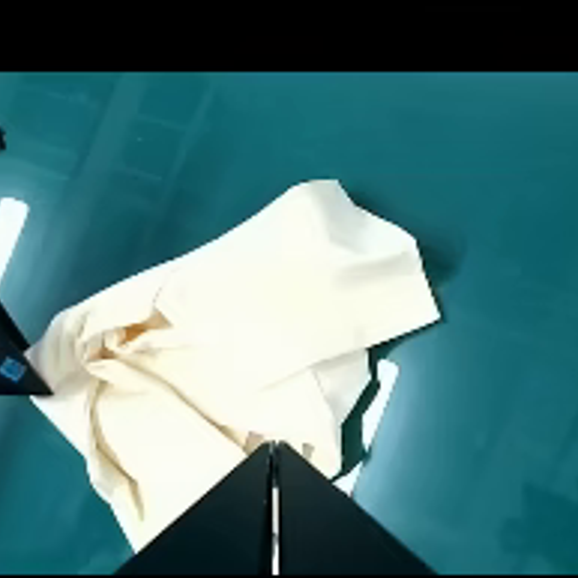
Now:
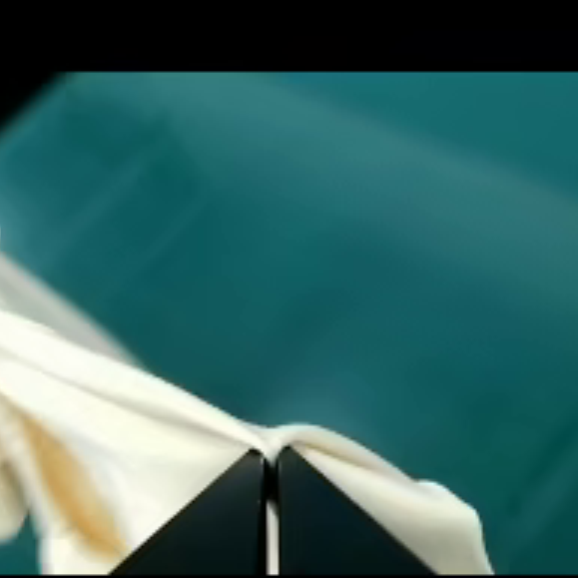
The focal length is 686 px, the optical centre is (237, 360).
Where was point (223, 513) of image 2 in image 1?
on the gripper
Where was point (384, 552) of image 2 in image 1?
on the gripper
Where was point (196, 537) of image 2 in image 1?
on the gripper
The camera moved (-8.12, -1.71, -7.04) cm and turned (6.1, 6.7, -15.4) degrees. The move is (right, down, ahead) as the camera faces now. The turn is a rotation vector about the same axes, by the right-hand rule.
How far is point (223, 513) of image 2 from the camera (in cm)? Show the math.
Same point in image 1: it moves with the camera, so can't triangulate
Estimated depth: about 12.5 cm
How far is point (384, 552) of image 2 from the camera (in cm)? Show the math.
Same point in image 1: it moves with the camera, so can't triangulate
Estimated depth: about 10.9 cm
